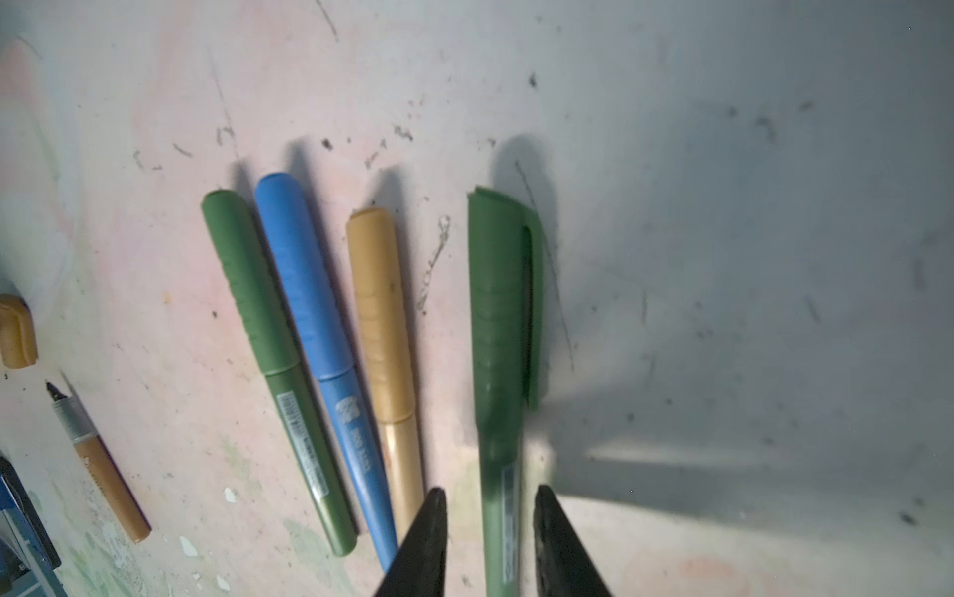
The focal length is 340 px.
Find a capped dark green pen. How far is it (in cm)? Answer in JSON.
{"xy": [504, 321], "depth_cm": 7.9}
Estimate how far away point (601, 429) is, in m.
0.089
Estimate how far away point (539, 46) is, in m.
0.071
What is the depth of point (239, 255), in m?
0.112
